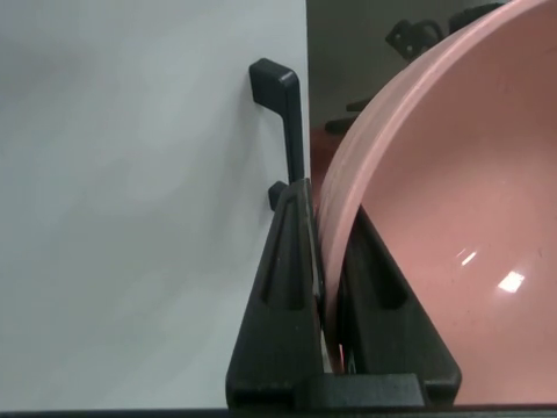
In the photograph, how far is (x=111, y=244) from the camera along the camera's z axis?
143 mm

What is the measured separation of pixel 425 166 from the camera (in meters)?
0.129

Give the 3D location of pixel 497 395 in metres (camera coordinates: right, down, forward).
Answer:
(0.081, 0.069, 0.136)

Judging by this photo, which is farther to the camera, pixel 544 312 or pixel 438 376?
pixel 544 312

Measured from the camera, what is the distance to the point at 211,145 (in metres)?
0.160

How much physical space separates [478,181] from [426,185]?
2.2 cm

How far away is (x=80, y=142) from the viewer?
0.375 feet

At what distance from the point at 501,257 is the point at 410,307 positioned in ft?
0.309

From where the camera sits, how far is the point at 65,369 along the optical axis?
158 millimetres

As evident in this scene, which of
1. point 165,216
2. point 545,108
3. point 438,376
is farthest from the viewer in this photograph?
point 165,216

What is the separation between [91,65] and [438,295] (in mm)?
139

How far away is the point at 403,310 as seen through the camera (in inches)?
2.82

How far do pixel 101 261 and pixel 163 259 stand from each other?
3.1 centimetres

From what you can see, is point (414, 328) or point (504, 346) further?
point (504, 346)

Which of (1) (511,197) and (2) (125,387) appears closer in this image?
(1) (511,197)

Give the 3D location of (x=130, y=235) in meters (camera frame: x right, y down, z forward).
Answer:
(-0.057, 0.010, 0.148)

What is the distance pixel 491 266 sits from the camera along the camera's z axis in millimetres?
144

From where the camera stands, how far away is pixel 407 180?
129 millimetres

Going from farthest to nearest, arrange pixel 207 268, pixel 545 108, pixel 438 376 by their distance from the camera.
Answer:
pixel 207 268
pixel 545 108
pixel 438 376

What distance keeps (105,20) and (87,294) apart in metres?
0.098

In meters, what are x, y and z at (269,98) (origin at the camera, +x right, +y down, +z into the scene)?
(-0.004, -0.045, 0.156)

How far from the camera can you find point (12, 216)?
4.32 inches

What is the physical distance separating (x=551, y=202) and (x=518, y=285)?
3.4 cm
